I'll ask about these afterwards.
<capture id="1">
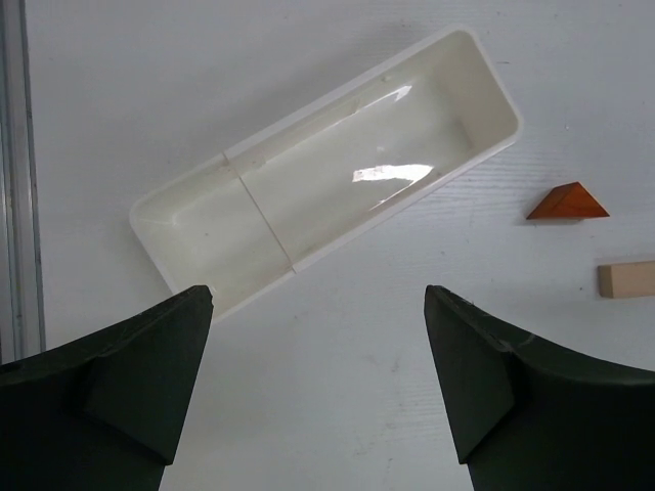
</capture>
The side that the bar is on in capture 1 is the right.
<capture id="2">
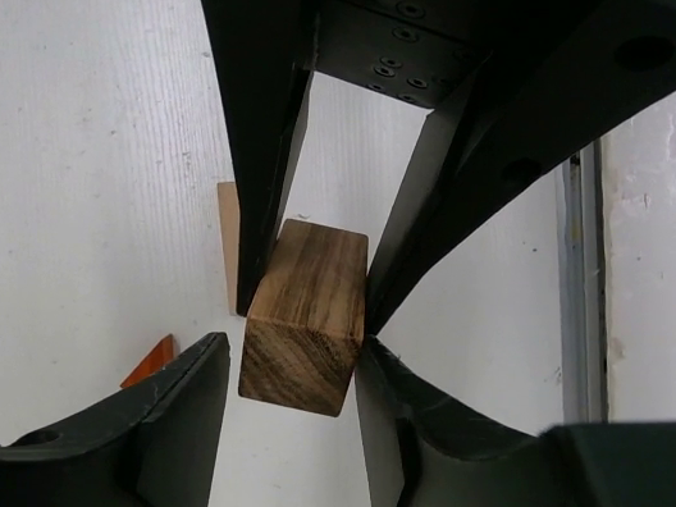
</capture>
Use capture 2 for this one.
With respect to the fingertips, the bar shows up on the left side of the frame.
